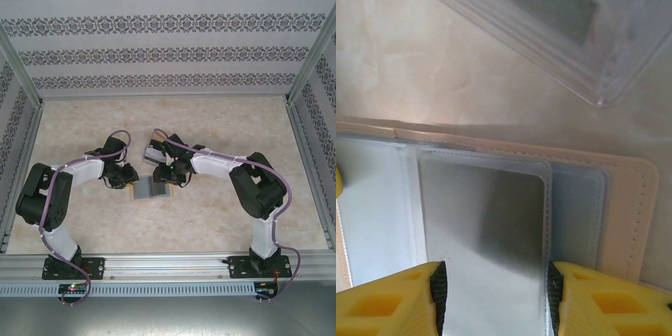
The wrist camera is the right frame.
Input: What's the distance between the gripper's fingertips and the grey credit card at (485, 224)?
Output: 2.5cm.
